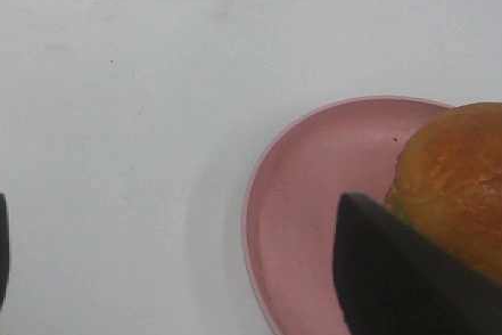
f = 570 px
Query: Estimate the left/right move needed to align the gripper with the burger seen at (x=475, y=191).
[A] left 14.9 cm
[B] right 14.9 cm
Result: B
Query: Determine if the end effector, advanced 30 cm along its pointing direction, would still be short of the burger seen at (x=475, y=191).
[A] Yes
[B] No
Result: B
